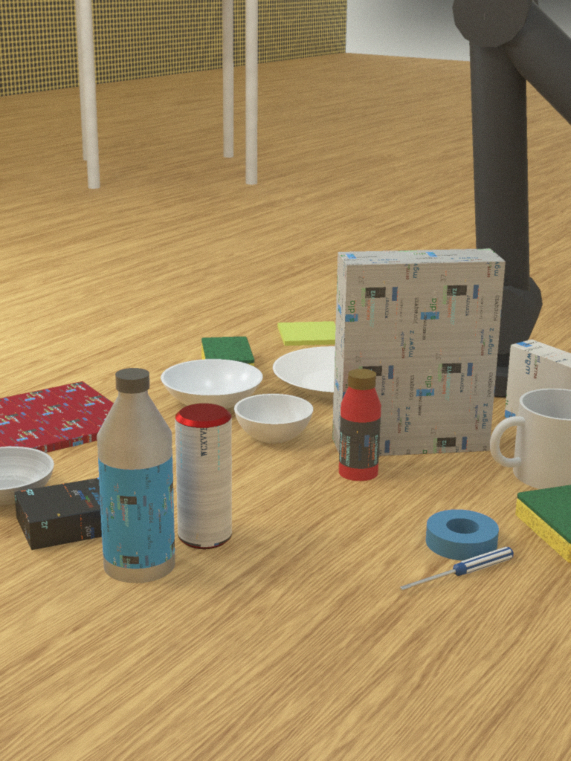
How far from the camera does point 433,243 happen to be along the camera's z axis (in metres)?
2.25

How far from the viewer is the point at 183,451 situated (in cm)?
106.5

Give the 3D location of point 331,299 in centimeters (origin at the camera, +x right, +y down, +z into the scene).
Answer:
(7.7, -13.4, 188.3)

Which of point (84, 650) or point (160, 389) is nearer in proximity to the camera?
point (84, 650)

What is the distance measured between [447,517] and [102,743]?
0.44 metres

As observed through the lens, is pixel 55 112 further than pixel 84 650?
Yes

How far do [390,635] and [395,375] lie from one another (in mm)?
379

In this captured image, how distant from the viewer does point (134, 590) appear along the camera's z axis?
1.03 m

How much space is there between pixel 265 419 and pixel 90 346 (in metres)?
0.39

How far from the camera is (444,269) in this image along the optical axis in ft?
4.05

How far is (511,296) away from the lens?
1.43m

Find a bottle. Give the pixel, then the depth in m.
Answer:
(360,427), 1.220 m

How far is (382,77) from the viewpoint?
5069 mm

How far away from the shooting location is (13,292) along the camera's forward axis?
1.90 meters

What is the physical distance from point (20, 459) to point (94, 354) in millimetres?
399

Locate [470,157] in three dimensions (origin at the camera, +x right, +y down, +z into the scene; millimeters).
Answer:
(515, -622, 3174)

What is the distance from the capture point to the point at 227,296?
74.45 inches

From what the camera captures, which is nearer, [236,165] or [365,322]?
[365,322]

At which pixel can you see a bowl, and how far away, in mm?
(273, 413), 1381 mm
